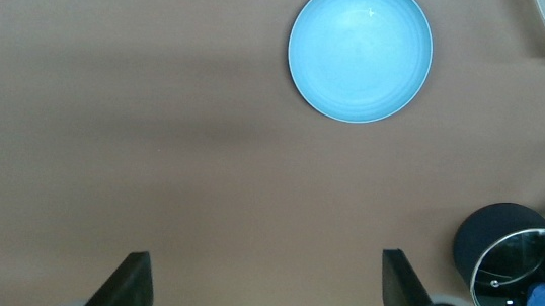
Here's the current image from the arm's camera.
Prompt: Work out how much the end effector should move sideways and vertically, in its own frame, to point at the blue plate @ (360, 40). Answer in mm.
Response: Right 108mm; up 117mm

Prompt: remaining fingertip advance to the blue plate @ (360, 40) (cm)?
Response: 40.8cm

